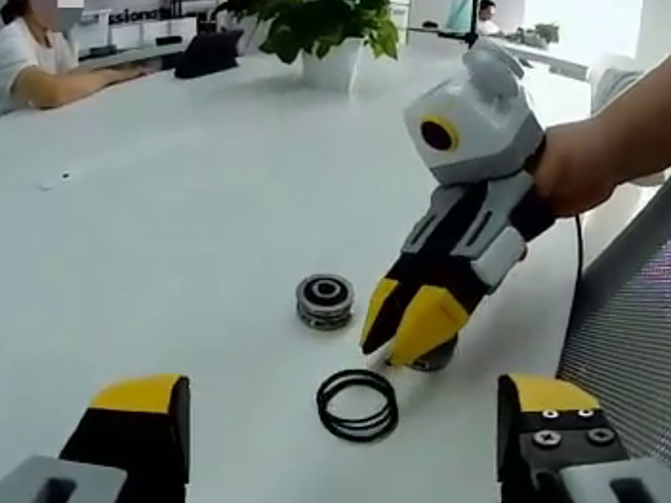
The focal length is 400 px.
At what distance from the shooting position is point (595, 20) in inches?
142.57

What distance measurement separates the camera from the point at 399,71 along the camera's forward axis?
46.09 inches

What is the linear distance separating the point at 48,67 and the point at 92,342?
1.146m

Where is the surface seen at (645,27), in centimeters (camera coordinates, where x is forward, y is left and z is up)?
(329.9, -382.7, 263.5)

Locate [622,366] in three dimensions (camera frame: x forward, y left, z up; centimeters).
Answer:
(21.8, -19.2, -8.7)

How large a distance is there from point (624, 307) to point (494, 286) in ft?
0.489

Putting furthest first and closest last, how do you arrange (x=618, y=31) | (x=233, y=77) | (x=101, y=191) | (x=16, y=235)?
(x=618, y=31) > (x=233, y=77) > (x=101, y=191) > (x=16, y=235)

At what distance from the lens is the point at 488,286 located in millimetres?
213

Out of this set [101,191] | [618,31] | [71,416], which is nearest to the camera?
[71,416]

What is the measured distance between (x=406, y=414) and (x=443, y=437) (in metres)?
0.026

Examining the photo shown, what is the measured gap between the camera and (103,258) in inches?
13.17

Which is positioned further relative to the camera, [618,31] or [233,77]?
[618,31]

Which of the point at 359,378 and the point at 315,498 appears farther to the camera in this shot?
the point at 359,378

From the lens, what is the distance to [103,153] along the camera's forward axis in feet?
1.779

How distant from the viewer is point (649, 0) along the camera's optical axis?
310.5cm

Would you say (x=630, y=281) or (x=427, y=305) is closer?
(x=427, y=305)

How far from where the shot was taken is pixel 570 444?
72 millimetres

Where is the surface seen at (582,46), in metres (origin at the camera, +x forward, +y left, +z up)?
(3.873, -3.088, 2.481)

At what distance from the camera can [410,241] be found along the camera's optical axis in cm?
27.3

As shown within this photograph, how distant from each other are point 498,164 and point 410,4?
4827 mm

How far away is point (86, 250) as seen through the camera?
1.118 feet

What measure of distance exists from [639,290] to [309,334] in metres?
0.257

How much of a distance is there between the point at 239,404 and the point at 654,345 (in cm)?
26.5
